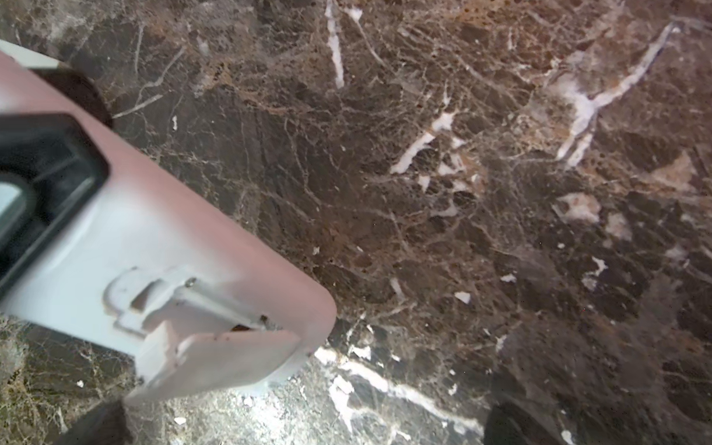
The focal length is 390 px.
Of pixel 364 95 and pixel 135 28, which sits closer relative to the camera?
pixel 364 95

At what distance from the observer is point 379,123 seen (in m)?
0.204

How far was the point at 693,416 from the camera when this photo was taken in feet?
0.533

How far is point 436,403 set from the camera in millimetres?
179

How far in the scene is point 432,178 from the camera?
0.638 feet

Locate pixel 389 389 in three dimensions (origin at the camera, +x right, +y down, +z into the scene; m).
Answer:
(0.013, 0.070, 0.184)

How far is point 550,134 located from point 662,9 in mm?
67

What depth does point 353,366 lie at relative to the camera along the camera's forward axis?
7.43 inches

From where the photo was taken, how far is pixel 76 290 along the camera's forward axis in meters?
0.088

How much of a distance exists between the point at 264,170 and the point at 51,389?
7.22 inches

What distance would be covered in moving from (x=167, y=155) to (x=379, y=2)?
5.97 inches

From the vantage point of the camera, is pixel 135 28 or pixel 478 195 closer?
pixel 478 195

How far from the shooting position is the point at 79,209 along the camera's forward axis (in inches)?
2.92

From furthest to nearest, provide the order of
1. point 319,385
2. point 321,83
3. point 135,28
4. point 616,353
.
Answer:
point 135,28 → point 321,83 → point 319,385 → point 616,353

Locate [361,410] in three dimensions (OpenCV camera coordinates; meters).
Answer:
(0.001, 0.080, 0.185)

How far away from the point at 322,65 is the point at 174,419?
0.197m

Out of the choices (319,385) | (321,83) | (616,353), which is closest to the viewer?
(616,353)

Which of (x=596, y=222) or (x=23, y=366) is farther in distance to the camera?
(x=23, y=366)

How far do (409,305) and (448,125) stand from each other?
0.083m

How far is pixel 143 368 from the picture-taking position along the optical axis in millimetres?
107

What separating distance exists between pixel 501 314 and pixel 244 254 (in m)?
0.119

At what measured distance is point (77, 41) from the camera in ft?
0.869

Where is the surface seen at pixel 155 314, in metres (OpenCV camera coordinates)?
(-0.056, 0.024, 0.105)
